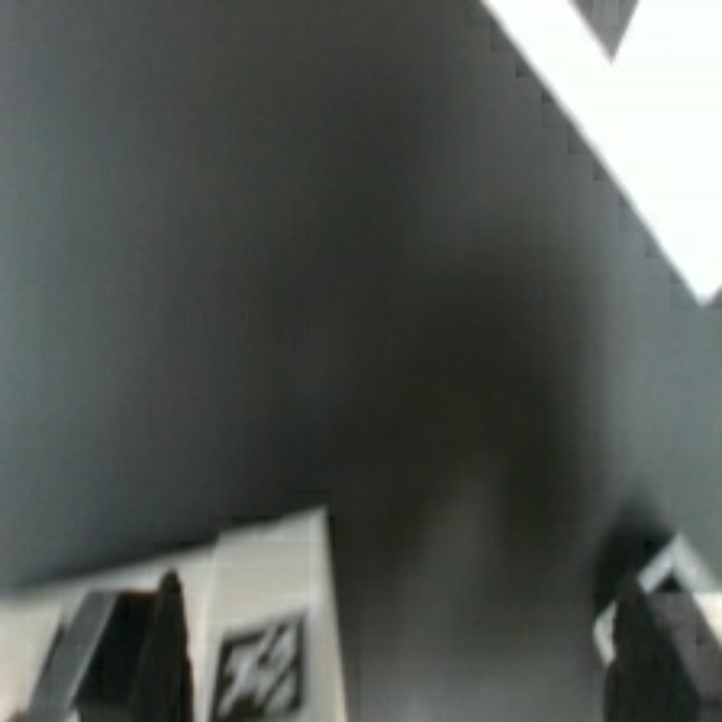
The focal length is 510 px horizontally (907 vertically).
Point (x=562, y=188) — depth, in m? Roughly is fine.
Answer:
0.14
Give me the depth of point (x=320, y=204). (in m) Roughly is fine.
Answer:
0.13
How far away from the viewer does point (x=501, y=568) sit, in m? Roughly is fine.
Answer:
0.16
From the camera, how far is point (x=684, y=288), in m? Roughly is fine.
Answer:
0.15
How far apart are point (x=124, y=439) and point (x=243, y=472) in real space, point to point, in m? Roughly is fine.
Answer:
0.03
